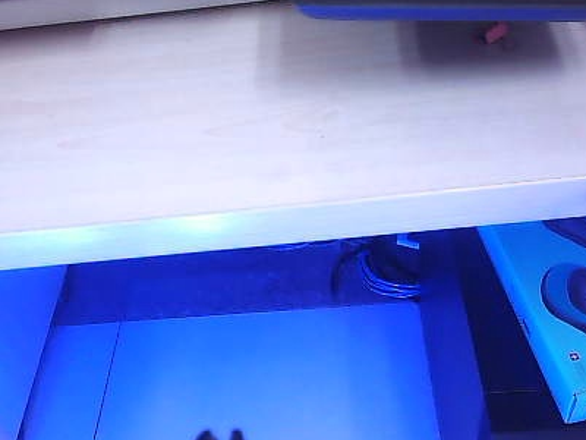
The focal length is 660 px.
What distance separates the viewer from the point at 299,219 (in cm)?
28.3

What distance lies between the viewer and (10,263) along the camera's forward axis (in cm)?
30.1

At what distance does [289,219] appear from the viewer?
0.929ft

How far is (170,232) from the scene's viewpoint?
287mm

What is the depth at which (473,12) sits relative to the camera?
10.04 inches
